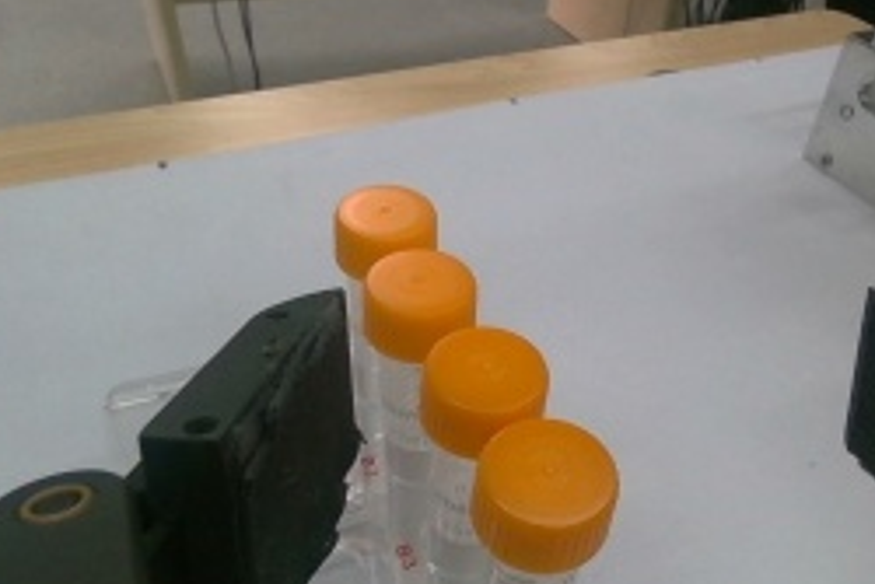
<question>what depth is the orange cap at pixel (547, 473) at
A. 4 inches
B. 3 inches</question>
<answer>A.</answer>
